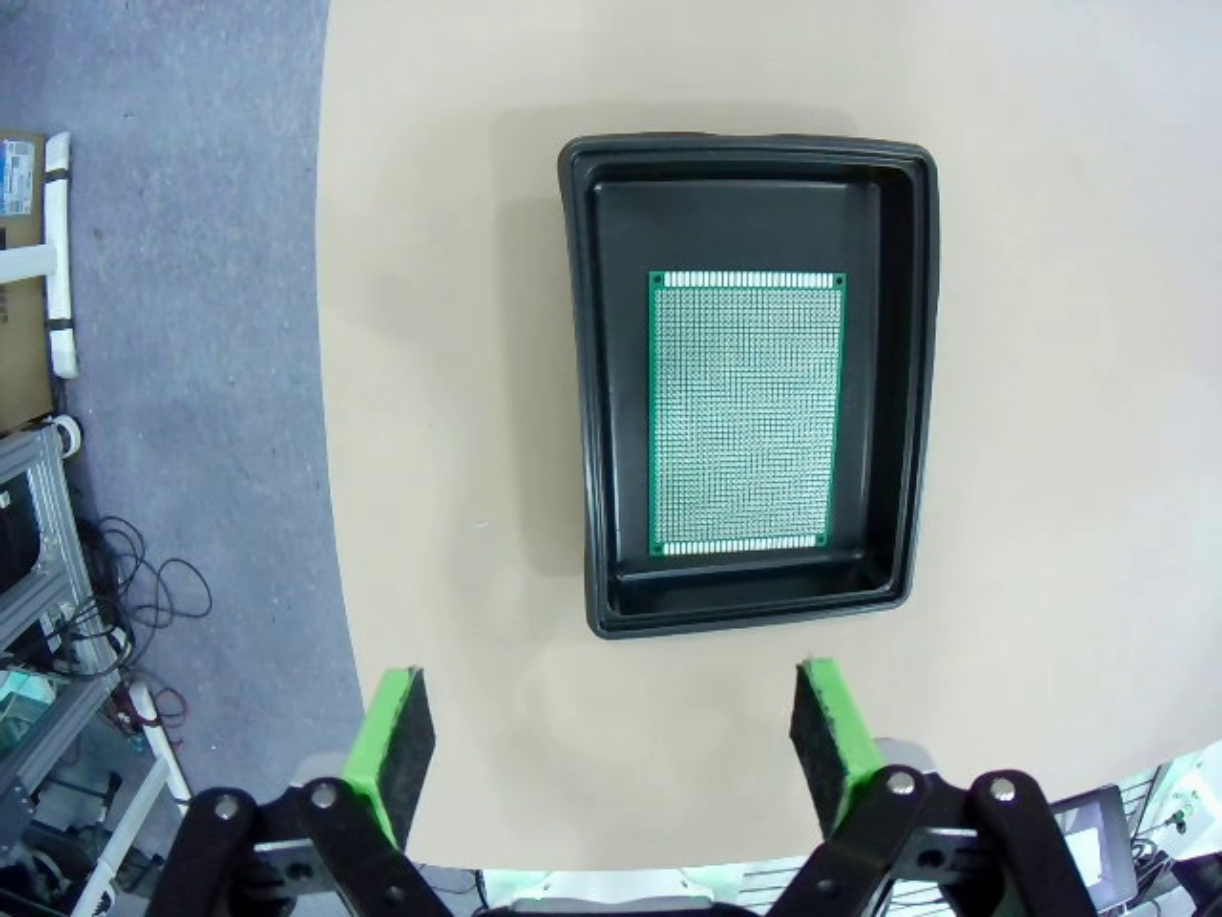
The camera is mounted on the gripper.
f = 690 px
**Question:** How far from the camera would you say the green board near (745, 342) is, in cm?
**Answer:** 26.4

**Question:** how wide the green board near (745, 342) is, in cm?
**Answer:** 7.9

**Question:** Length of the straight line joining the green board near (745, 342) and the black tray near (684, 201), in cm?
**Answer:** 6.0

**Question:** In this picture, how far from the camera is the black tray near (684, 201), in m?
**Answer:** 0.243

